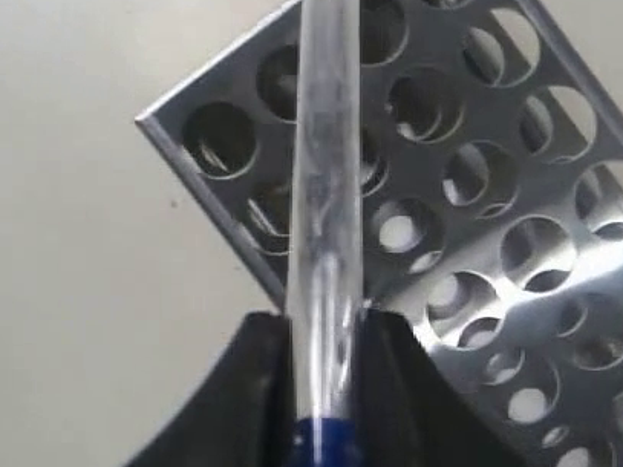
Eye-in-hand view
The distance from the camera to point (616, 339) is 8.5 inches.
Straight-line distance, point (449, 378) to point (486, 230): 1.7 inches.
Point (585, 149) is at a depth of 8.1 inches.
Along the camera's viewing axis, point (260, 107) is 8.1 inches out.
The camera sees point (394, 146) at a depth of 8.2 inches.
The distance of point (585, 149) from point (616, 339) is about 2.1 inches.
